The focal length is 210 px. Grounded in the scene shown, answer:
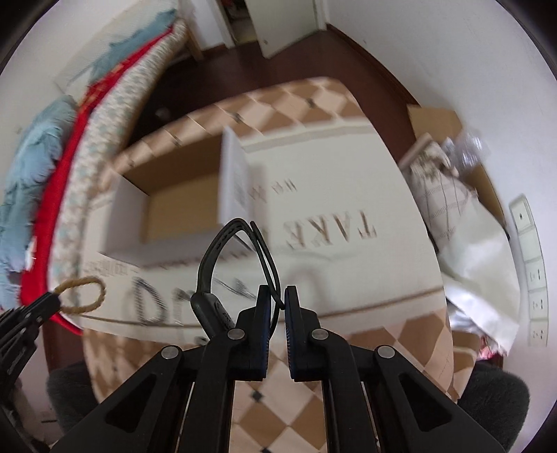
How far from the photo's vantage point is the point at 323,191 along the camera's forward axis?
0.239m

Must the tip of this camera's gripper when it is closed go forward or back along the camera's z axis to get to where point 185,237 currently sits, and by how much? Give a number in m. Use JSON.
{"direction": "forward", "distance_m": 0.047}

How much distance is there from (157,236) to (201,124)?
0.207 meters

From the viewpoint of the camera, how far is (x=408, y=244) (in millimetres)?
201

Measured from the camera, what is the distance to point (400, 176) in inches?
8.98

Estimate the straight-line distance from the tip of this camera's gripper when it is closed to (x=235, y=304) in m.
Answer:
0.106

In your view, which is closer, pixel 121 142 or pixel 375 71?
pixel 121 142

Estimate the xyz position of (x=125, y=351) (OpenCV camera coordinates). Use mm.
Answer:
(-222, 168, 222)

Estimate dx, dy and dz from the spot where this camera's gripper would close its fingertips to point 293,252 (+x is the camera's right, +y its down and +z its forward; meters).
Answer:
(0.017, -0.020, 0.094)

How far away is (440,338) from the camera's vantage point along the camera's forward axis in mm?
161

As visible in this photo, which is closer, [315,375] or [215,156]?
[315,375]

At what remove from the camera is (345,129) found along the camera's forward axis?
0.262 metres

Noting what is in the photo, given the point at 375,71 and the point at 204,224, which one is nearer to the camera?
the point at 204,224

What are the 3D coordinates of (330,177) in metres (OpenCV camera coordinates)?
(0.063, -0.070, 0.243)

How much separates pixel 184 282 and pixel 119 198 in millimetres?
151

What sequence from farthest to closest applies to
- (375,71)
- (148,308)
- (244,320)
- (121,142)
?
1. (375,71)
2. (121,142)
3. (148,308)
4. (244,320)

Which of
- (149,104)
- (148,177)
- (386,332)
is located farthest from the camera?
(149,104)

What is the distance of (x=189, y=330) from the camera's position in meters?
0.218

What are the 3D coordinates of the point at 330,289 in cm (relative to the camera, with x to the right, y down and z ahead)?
(5.3, 5.2, 20.5)

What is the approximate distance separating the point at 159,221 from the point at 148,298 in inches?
4.28

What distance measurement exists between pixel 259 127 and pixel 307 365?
0.309m

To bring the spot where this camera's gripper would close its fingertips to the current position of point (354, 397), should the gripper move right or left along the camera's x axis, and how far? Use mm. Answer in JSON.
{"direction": "right", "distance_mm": 21}

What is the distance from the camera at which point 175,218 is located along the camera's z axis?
0.875ft

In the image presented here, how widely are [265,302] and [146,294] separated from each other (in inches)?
8.79

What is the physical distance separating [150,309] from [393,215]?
1.055ft

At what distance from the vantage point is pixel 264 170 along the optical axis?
0.264 m

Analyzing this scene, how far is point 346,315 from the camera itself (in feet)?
0.635
